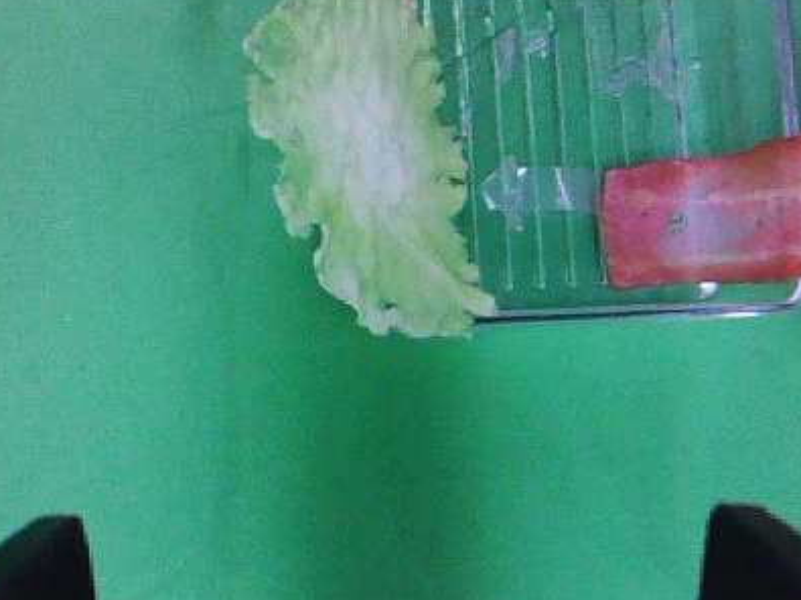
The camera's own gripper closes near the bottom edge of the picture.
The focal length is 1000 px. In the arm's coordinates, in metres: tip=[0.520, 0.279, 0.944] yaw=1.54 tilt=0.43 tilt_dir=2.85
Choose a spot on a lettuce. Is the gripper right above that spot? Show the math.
Lettuce: pixel (345, 90)
Spot straight below the gripper: (303, 447)
Error right in the image ≈ 0.007 m
Error up in the image ≈ 0.100 m
Image right, in the arm's axes = (cos(yaw), sin(yaw)) = (cos(1.54), sin(1.54)) = (0.031, 1.000)
Image up, in the arm's axes = (-sin(yaw), cos(yaw)) = (-1.000, 0.031)
Move = error right * image right + error up * image up = 0.007 * (0.031, 1.000) + 0.100 * (-1.000, 0.031) = (-0.100, 0.010) m
Target = tip + move = (0.520, 0.279) + (-0.100, 0.010) = (0.420, 0.289) m
Distance to move = sqrt((-0.100)^2 + 0.010^2) = 0.100 m
Lined up (within 0.02 m)? 0.100 >= 0.02, so no
